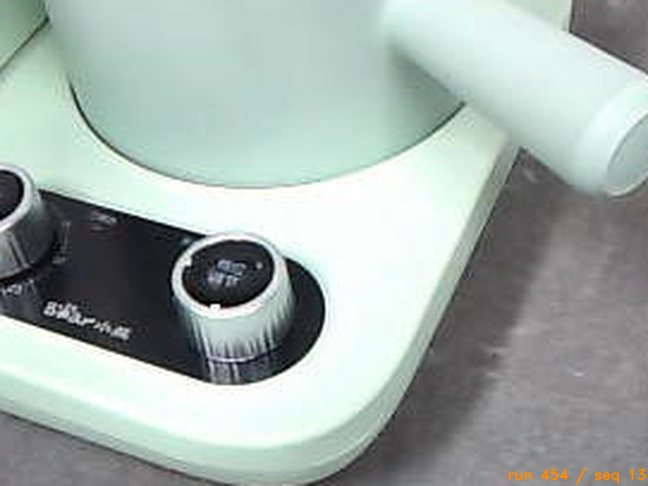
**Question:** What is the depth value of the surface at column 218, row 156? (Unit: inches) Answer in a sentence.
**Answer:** Its depth is about 13.6 inches.

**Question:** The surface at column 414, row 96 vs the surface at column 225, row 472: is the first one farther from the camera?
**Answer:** Yep

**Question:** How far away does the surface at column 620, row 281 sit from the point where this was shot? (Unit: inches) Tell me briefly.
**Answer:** 15.2 inches from the camera.

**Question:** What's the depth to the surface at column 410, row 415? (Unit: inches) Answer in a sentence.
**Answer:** Its depth is about 13.9 inches.

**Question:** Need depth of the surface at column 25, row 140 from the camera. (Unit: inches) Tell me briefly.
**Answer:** 14.9 inches, roughly.

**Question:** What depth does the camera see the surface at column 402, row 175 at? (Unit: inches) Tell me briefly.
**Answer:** About 13.8 inches from the camera.

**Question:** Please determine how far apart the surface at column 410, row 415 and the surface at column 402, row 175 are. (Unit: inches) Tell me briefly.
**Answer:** About 3.1 inches.

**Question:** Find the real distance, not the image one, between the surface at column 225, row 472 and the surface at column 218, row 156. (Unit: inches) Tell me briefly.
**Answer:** Best guess: 4.1 inches.

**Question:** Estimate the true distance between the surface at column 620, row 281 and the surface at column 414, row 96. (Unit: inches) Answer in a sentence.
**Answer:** I get 4.1 inches.

